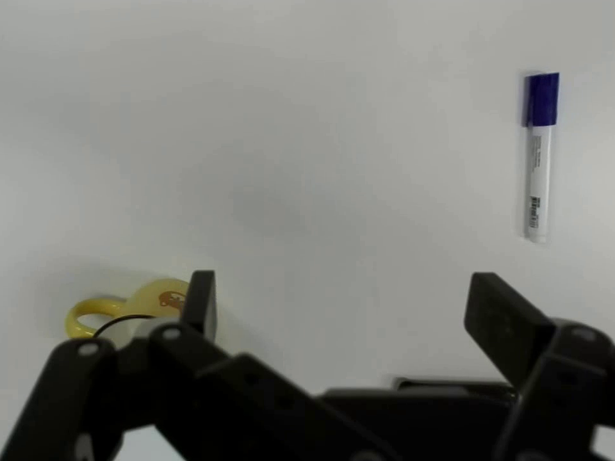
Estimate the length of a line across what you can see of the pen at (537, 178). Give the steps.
True size: about 13.0 cm
Opposite edges: (534, 241), (544, 74)
Size in the image = sqrt((544 - 534)^2 + (241 - 74)^2) = 167 px
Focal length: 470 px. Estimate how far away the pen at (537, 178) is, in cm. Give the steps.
Distance = focal length * true size / size in the image = 470 * 13.0 / 167 = 36.6 cm
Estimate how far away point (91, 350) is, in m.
0.11
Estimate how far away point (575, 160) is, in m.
0.37
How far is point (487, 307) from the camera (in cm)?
14.6
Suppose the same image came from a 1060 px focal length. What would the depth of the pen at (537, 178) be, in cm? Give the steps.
Distance = focal length * true size / size in the image = 1060 * 13.0 / 167 = 82.5 cm
